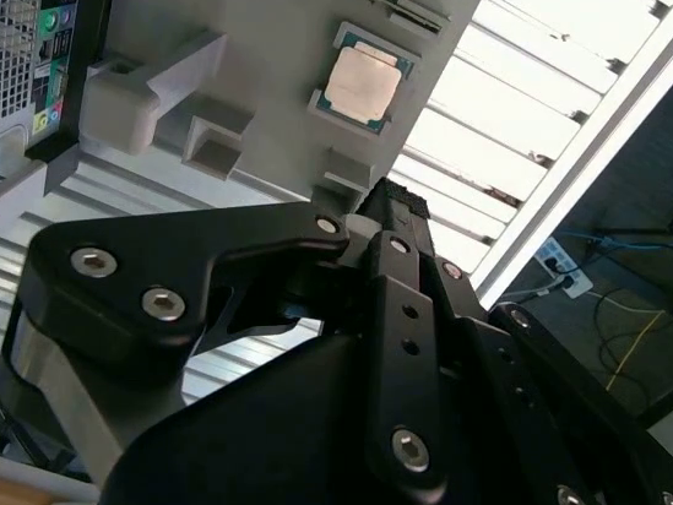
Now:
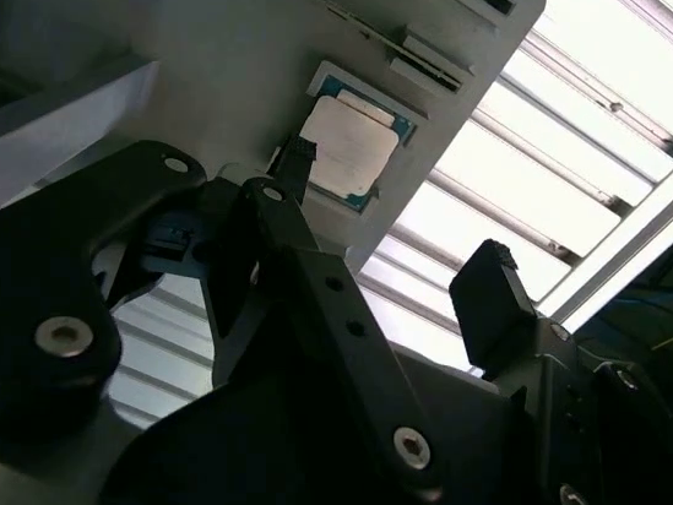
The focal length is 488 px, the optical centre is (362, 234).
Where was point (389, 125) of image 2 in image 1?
[393, 65]
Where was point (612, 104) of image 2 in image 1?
[562, 36]
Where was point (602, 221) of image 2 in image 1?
[566, 128]
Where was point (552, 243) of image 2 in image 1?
[531, 153]
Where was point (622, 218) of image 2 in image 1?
[581, 125]
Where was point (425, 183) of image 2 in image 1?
[424, 109]
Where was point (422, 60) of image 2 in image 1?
[411, 13]
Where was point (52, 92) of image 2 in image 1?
[171, 53]
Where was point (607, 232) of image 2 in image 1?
[570, 138]
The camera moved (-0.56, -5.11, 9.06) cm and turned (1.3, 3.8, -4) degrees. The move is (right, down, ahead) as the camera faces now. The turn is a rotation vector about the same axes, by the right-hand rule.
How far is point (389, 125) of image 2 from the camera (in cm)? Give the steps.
Match in image 1: (393, 65)
Lens distortion: small
Corrected for the turn = (393, 65) rotated by (-1.3, -3.8, 4) degrees = (372, 79)
Shift in y = 79 − 125 = -46 px
Pixels from centre = 79 − 234 = -155 px
Depth = (focal length × move down − pixels from centre × move ahead) ÷ shift = (488 × (-5.11) − (-155) × 9.06) ÷ (-46) = (-2493.68 − (-1404.3)) ÷ (-46) = -1089.38 ÷ (-46) = 23.7 cm
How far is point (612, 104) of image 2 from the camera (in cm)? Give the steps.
Match in image 1: (562, 36)
Lens distortion: small
Corrected for the turn = (562, 36) rotated by (-1.3, -3.8, 4) degrees = (536, 66)
Shift in x = 536 − 612 = -76 px
Pixels from centre = 536 − 362 = 174 px
Depth = (focal length × move right − pixels from centre × move ahead) ÷ shift = (488 × (-0.56) − 174 × 9.06) ÷ (-76) = (-273.28 − 1576.44) ÷ (-76) = -1849.72 ÷ (-76) = 24.3 cm
